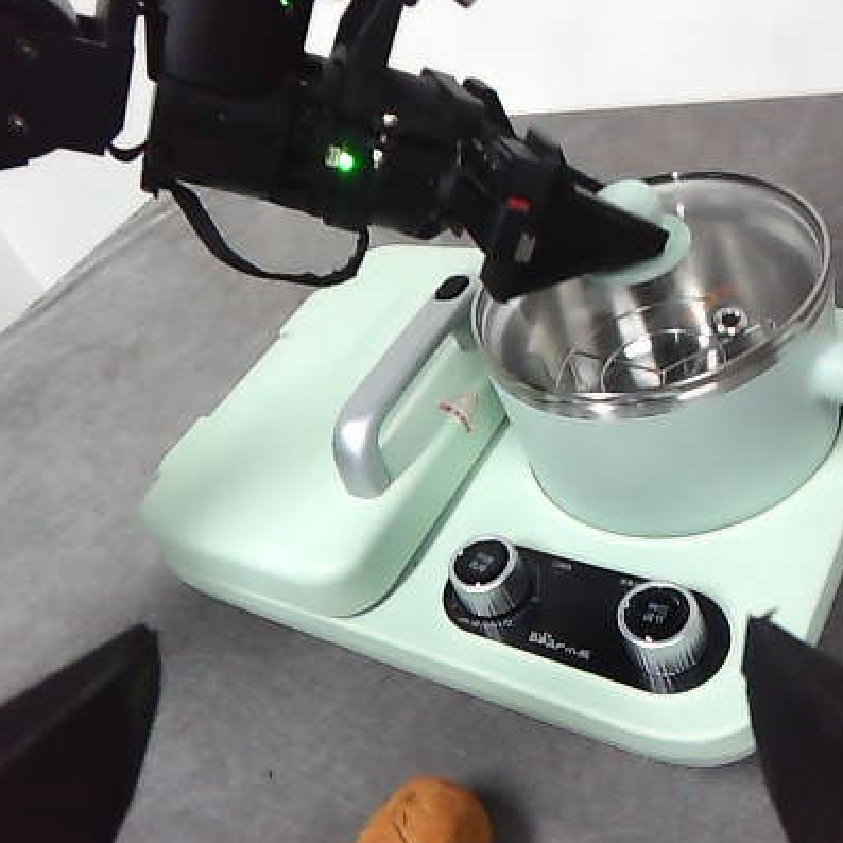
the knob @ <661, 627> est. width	0.03 m.
